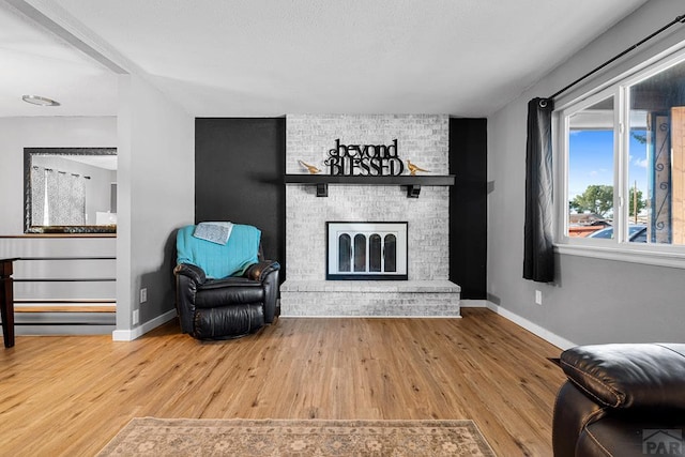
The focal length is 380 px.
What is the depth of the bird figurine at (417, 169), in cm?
483.6
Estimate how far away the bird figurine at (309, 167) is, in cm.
485.7
